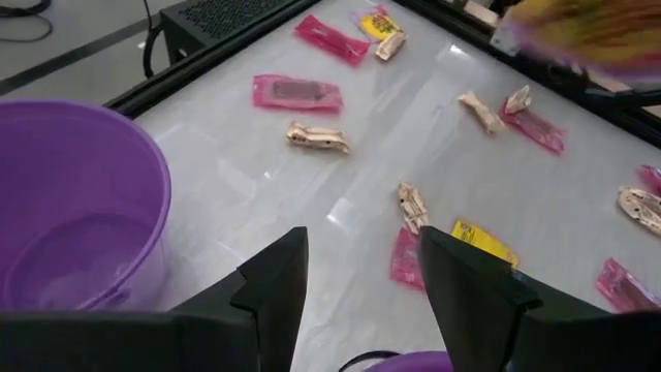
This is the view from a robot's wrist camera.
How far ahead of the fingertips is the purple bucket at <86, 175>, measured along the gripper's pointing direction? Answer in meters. 0.140
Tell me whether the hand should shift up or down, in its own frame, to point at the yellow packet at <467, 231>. down
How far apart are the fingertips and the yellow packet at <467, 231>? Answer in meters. 0.295
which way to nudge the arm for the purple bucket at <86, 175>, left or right left
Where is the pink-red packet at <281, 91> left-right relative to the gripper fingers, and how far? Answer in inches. left: 3.0
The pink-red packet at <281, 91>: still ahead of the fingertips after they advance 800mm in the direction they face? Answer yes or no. no
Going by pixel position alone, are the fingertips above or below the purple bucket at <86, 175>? below
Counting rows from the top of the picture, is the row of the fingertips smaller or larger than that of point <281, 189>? larger
